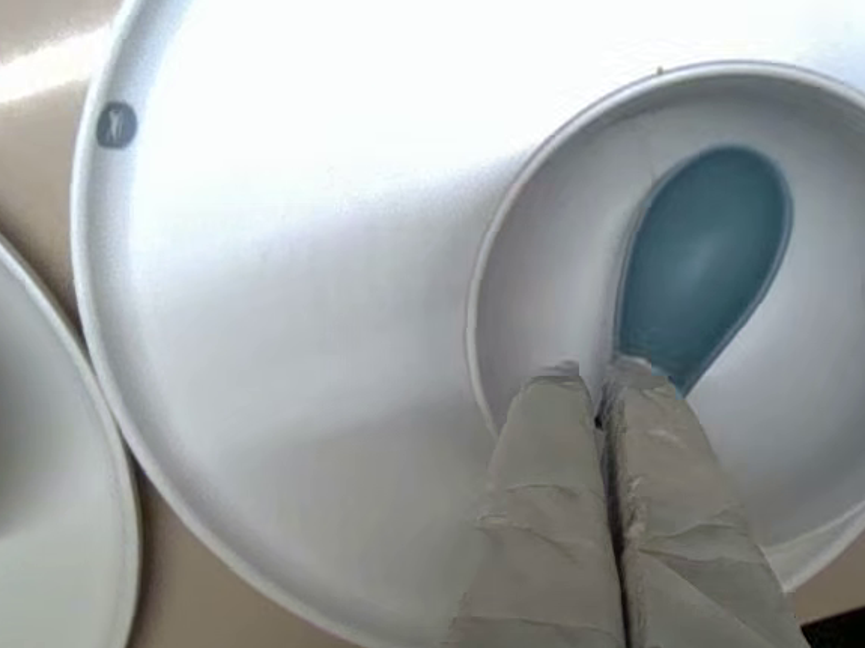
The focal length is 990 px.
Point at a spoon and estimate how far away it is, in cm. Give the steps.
Pixel: (701, 257)
Endpoints: (639, 221), (761, 296)
Size in the image = sqrt((761 - 639)^2 + (296 - 221)^2) = 143 px
Real size: about 3.7 cm
Distance = focal length * real size / size in the image = 990 * 3.7 / 143 = 25.6 cm
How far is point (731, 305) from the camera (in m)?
0.251
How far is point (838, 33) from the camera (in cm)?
25.3
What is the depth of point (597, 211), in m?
0.241
